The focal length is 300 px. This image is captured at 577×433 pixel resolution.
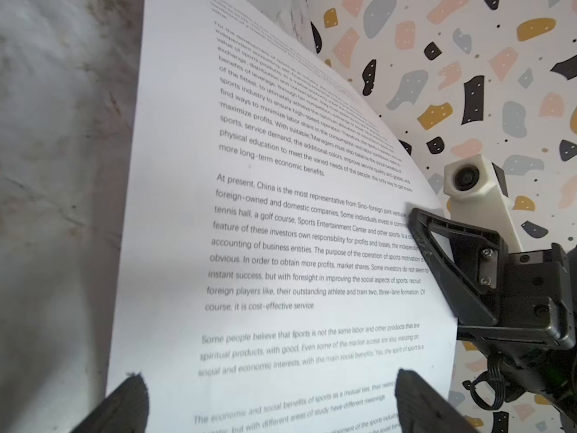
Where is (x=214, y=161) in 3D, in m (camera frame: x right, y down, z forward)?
(-0.032, -0.022, 0.127)

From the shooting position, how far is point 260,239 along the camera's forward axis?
130mm

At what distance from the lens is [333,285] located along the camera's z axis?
14.9 centimetres

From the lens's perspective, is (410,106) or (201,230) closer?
(201,230)

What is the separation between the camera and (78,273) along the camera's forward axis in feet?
0.34

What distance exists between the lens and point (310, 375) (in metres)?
0.13

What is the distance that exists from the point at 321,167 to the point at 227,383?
10.9cm

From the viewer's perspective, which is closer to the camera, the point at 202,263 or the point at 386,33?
the point at 202,263

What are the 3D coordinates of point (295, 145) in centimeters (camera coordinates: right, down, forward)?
(0.3, -3.5, 15.9)

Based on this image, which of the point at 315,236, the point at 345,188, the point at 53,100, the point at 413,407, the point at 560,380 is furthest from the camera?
the point at 560,380

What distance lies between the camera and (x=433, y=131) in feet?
1.42

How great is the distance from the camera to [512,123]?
1.311ft

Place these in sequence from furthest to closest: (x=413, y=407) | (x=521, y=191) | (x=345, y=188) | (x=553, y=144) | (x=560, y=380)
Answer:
(x=521, y=191) > (x=553, y=144) > (x=560, y=380) > (x=345, y=188) > (x=413, y=407)

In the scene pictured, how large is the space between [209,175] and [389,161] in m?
0.14

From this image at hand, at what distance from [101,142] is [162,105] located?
0.096 ft

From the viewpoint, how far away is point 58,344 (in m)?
0.10

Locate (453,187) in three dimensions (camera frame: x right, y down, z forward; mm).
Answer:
(143, -23, 267)

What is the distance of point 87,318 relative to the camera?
104 millimetres

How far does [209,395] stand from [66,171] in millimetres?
92

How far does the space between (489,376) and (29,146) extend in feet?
1.08

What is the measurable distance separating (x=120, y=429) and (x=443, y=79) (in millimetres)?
471

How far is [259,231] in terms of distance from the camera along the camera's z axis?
0.13 meters

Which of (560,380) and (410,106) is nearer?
(560,380)
